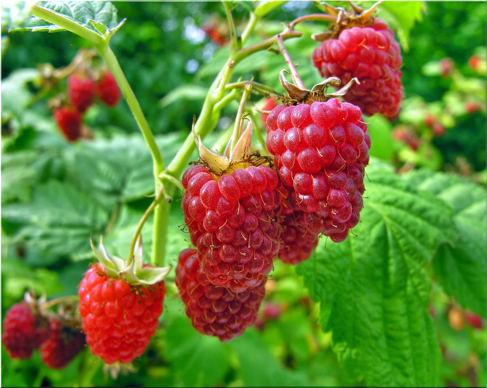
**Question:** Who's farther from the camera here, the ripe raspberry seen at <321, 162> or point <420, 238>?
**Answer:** point <420, 238>

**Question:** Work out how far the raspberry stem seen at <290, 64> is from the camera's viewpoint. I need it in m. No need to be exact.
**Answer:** 0.09

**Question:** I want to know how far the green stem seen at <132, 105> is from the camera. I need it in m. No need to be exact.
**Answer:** 0.10

